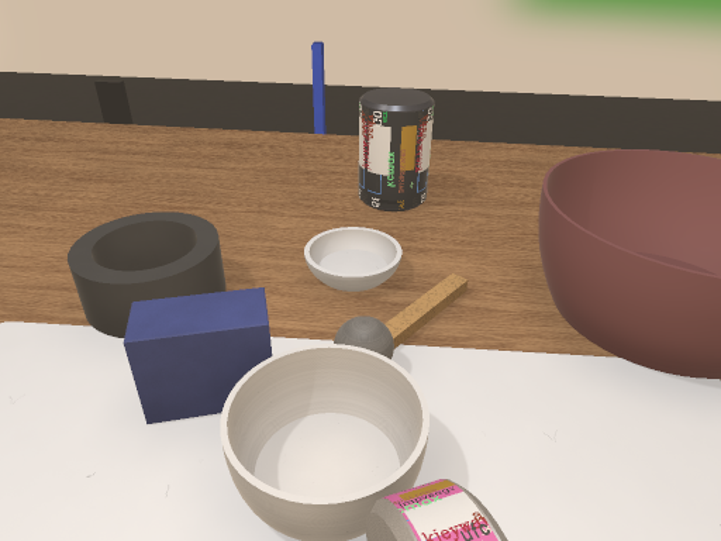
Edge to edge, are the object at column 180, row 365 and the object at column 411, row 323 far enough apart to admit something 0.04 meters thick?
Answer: Yes.
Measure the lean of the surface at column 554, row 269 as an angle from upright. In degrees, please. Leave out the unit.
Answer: 16
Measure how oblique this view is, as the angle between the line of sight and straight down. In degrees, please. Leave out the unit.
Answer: 57
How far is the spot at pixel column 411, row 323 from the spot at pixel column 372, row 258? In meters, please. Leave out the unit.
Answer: 0.10
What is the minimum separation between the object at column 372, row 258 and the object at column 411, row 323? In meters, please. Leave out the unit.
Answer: 0.03
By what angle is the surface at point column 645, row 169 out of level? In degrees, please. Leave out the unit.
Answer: 86
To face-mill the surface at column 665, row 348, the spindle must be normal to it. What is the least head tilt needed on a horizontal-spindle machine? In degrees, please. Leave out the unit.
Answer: 20
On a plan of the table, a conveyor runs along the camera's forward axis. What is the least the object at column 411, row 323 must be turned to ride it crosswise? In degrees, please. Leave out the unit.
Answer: 49
